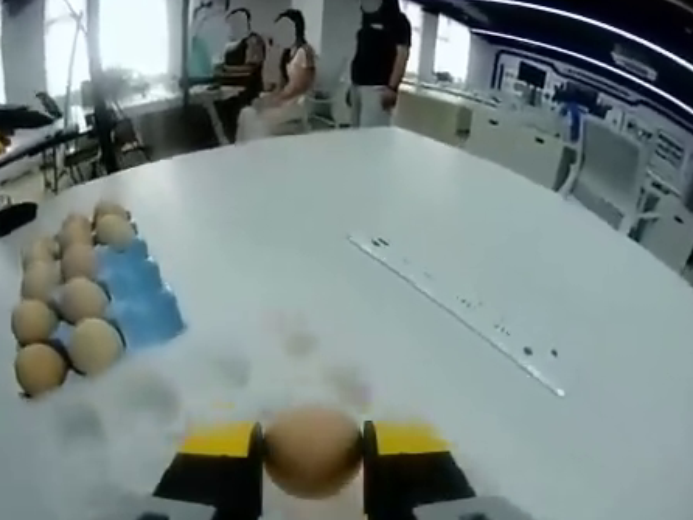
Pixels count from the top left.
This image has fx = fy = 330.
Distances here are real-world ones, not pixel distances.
dist point x=342, y=351 to point x=153, y=187 = 44.9 cm.
depth reading for point x=342, y=351 = 21.9 cm.
camera-to-point x=153, y=187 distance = 47.1 cm.
nearest pick (point x=72, y=300, point x=154, y=56) = Point x=72, y=300.
est. distance point x=319, y=2 to point x=306, y=446 = 444.0 cm.
